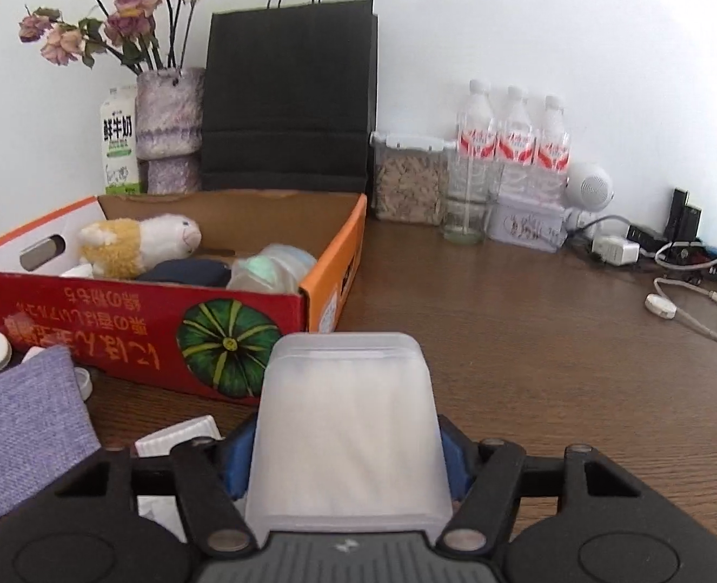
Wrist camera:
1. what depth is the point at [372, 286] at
Around 14.4 inches.
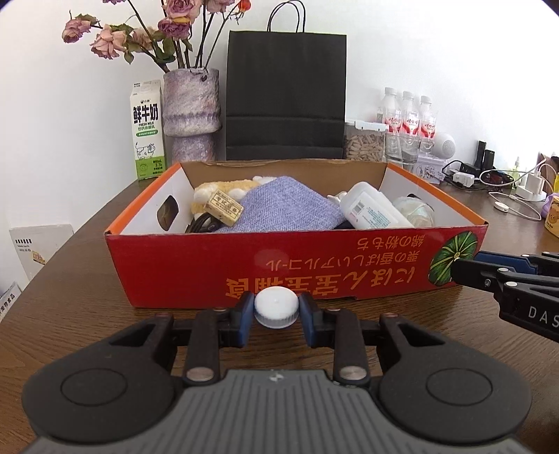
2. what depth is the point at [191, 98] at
Around 18.2 inches.
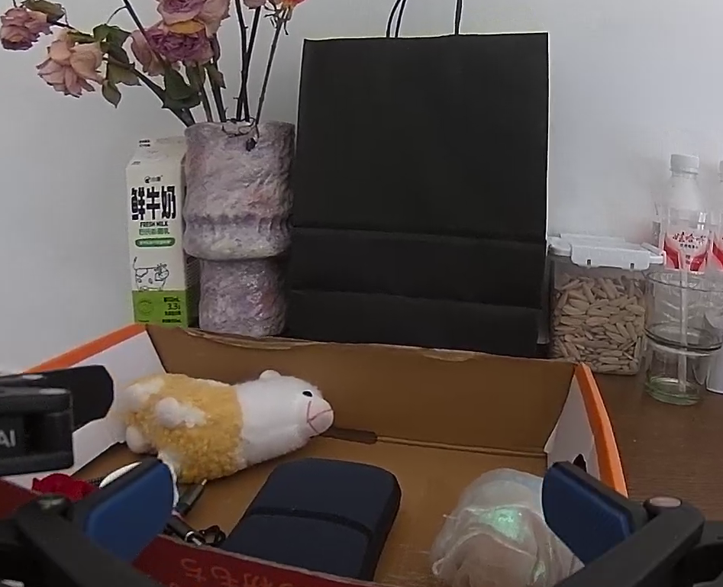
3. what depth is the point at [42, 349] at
Around 34.2 inches.
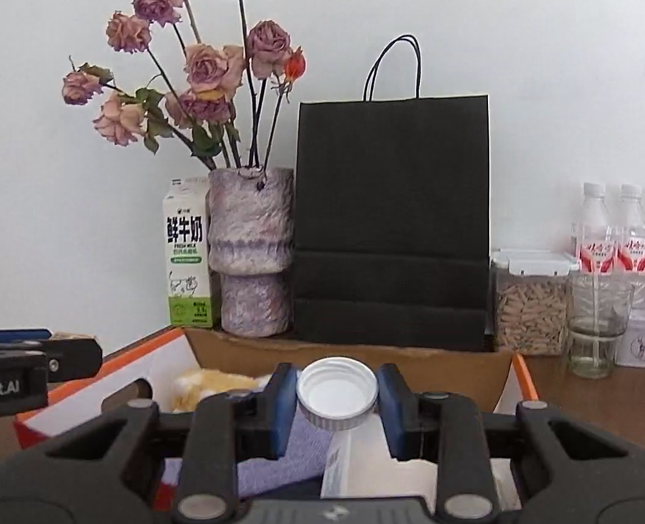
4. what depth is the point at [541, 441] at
Around 2.7 inches.
